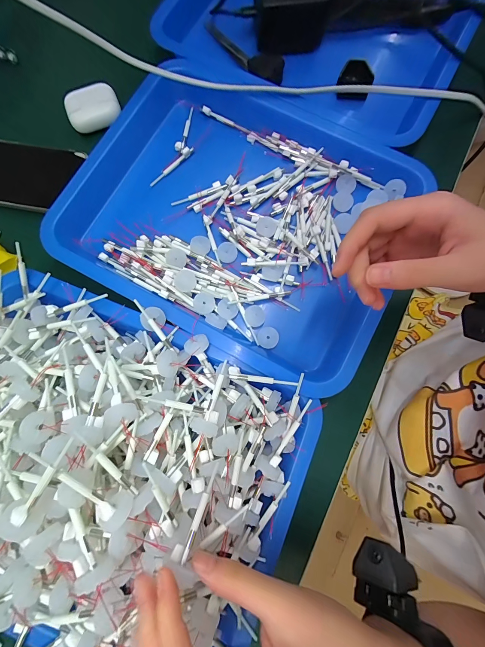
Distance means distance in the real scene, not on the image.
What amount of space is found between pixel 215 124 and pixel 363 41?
0.232 m

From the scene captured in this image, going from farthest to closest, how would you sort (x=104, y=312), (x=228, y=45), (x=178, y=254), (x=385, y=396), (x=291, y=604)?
(x=385, y=396) > (x=228, y=45) > (x=178, y=254) > (x=104, y=312) > (x=291, y=604)

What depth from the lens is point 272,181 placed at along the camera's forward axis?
0.311 meters

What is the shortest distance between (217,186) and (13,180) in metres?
0.353

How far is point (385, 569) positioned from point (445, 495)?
0.543ft

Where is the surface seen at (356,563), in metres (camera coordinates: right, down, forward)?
(0.092, 0.194, 0.227)

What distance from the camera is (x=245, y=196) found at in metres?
0.304

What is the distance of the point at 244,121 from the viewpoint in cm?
31.4

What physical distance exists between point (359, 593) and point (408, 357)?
1.001 ft

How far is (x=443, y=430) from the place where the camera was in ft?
1.117

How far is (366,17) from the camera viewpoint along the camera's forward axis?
344 millimetres

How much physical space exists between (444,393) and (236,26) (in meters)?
0.495

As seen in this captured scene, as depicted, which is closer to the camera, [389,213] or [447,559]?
[389,213]

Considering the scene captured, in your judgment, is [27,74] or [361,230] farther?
[27,74]

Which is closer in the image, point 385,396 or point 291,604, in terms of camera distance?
point 291,604

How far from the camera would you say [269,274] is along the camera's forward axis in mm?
285

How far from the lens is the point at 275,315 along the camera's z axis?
28.4cm

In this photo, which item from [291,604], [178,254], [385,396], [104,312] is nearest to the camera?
[291,604]

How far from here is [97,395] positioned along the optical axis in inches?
7.87

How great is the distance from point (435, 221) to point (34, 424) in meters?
0.292

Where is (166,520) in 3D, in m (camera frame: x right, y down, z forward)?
(-0.052, 0.134, 0.192)

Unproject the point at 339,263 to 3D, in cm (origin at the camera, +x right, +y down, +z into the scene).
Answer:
(6.4, -4.0, 18.5)

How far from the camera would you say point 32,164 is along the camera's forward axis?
427mm
